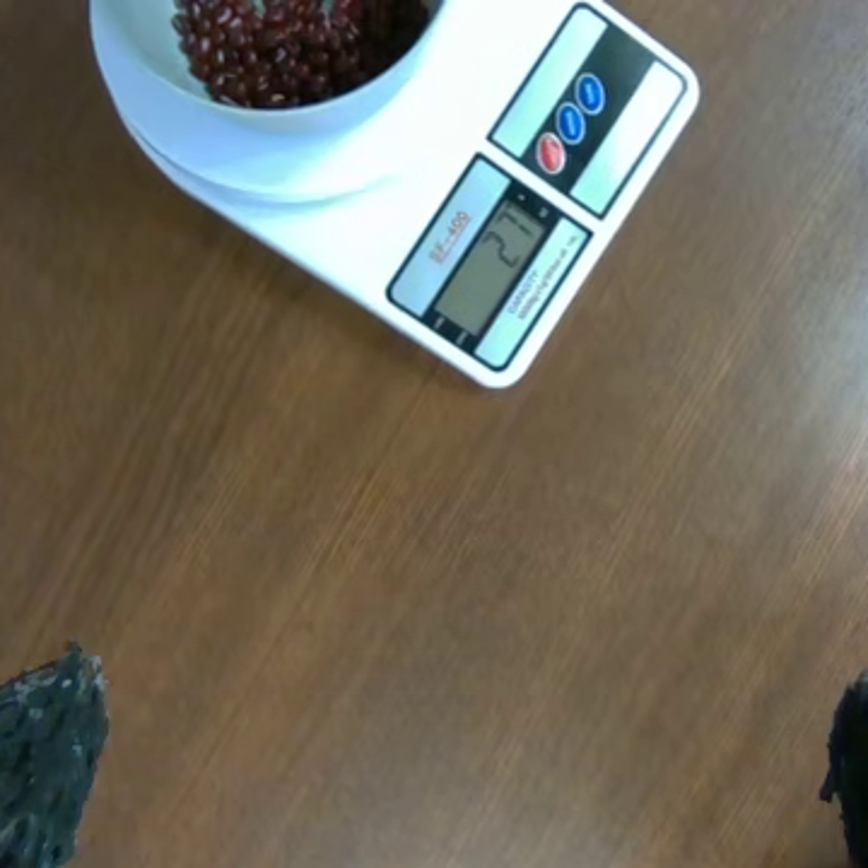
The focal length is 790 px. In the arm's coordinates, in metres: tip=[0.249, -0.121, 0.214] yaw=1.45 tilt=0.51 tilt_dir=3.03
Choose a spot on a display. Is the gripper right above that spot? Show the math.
Display: at (505, 249)
Spot straight below the gripper: (483, 549)
Gap right in the image ≈ 0.008 m
Gap up in the image ≈ 0.119 m
Image right, in the arm's axes = (cos(yaw), sin(yaw)) = (cos(1.45), sin(1.45)) = (0.121, 0.993)
Image up, in the arm's axes = (-sin(yaw), cos(yaw)) = (-0.993, 0.121)
Move = gap right · image right + gap up · image up = 0.008 · (0.121, 0.993) + 0.119 · (-0.993, 0.121) = (-0.117, 0.022) m
New position = tip + move = (0.249, -0.121) + (-0.117, 0.022) = (0.132, -0.099) m
Length of the move = √((-0.117)² + 0.022²) = 0.119 m
Lined up (within 0.02 m)? 0.119 ≥ 0.02, so no
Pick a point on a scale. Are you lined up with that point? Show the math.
Scale: at (449, 203)
Spot straight below the gripper: (483, 549)
Gap right in the image ≈ -0.013 m
Gap up in the image ≈ 0.135 m
Image right, in the arm's axes = (cos(yaw), sin(yaw)) = (cos(1.45), sin(1.45)) = (0.121, 0.993)
Image up, in the arm's axes = (-sin(yaw), cos(yaw)) = (-0.993, 0.121)
Move = gap right · image right + gap up · image up = -0.013 · (0.121, 0.993) + 0.135 · (-0.993, 0.121) = (-0.136, 0.003) m
New position = tip + move = (0.249, -0.121) + (-0.136, 0.003) = (0.113, -0.118) m
Length of the move = √((-0.136)² + 0.003²) = 0.136 m
Lined up (within 0.02 m)? 0.136 ≥ 0.02, so no
